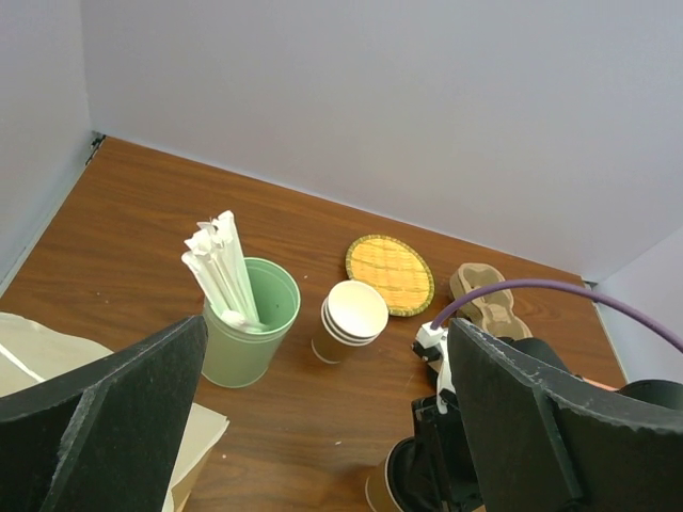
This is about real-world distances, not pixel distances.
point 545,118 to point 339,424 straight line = 61 cm.
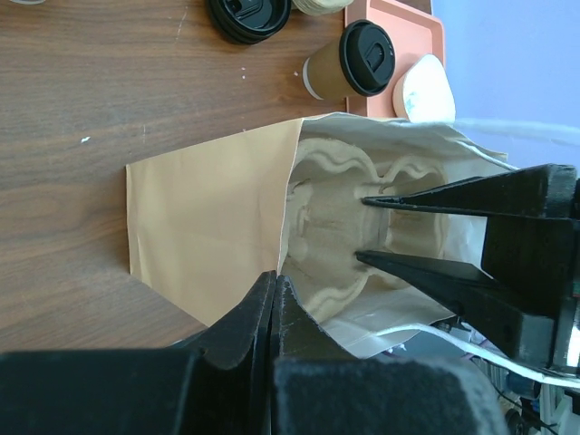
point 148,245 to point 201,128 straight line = 17 cm.
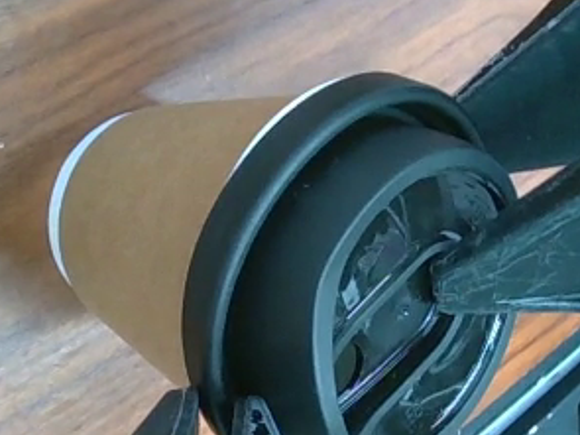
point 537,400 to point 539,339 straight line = 5 cm.
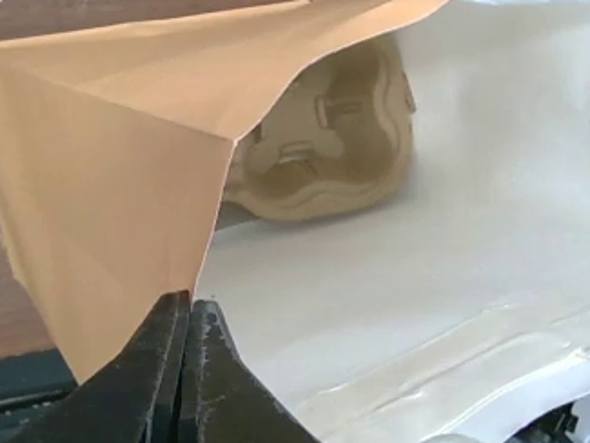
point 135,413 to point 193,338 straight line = 3 cm.
